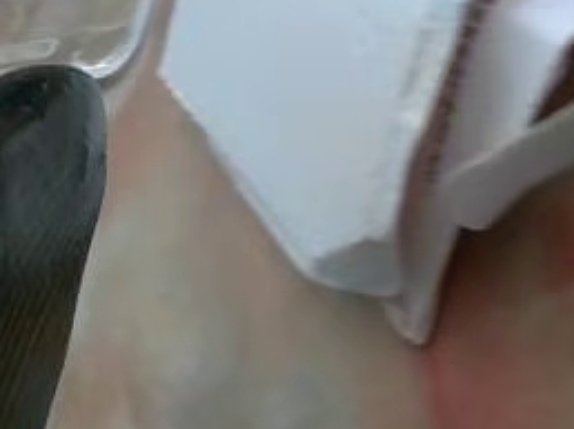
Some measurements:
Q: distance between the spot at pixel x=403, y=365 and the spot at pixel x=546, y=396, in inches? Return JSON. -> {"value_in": 0.9}
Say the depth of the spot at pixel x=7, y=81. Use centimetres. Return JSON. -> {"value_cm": 8.9}
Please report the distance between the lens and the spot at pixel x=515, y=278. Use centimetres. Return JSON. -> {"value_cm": 12.3}
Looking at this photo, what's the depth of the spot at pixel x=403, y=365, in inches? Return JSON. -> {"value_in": 5.2}
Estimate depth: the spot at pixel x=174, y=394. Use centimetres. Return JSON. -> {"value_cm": 17.0}
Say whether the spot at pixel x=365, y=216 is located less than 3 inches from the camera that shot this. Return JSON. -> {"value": false}
